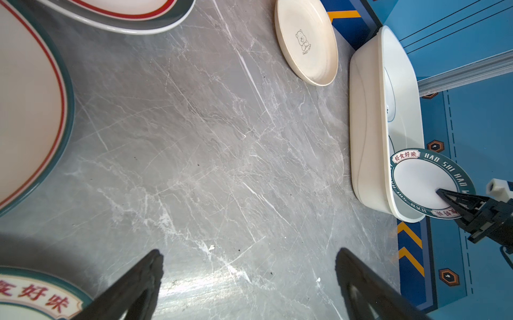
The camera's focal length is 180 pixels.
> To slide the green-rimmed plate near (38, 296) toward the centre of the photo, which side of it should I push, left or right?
left
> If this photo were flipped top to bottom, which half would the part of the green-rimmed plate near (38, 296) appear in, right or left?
left
